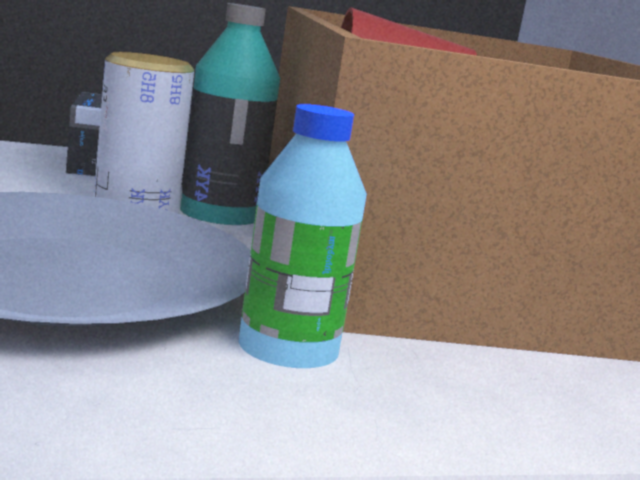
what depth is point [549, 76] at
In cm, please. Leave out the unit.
49.2
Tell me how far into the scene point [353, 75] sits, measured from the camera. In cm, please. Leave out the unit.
47.9
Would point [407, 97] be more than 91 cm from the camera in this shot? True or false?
False.
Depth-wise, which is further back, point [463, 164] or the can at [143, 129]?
can at [143, 129]
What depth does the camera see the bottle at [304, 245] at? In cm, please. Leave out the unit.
44.6
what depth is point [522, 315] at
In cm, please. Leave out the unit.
53.4
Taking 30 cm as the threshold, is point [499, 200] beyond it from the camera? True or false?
True.
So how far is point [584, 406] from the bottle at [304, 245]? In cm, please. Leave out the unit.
17.6
